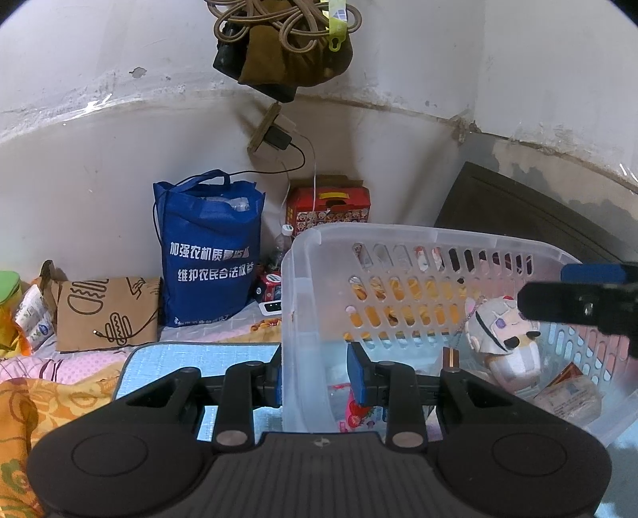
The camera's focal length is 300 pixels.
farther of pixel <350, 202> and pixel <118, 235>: pixel <350, 202>
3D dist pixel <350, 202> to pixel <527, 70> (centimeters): 91.5
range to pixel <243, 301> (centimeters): 77.6
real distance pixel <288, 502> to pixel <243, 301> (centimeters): 75.9
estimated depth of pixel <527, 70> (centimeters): 69.1
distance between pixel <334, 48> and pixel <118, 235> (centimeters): 67.4
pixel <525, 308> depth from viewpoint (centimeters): 11.8
